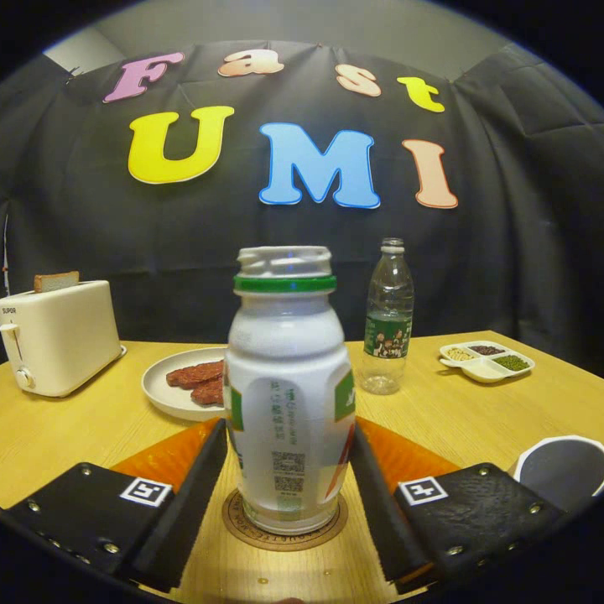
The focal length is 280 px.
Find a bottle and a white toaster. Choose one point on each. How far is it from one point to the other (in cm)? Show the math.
Bottle: pixel (288, 378), depth ≈ 9.0 cm
White toaster: pixel (58, 324), depth ≈ 24.8 cm
Offset in the image plane ≈ 28.8 cm
Depth offset = 24.8 - 9.0 = 15.8 cm
Distance = √(offset in the image plane² + depth offset²) = √(28.8² + 15.8²) = 32.8 cm
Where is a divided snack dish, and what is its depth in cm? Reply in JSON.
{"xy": [479, 367], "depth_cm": 33.1}
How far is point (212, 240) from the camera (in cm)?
60.9
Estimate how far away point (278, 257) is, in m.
0.093
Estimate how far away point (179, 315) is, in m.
0.635
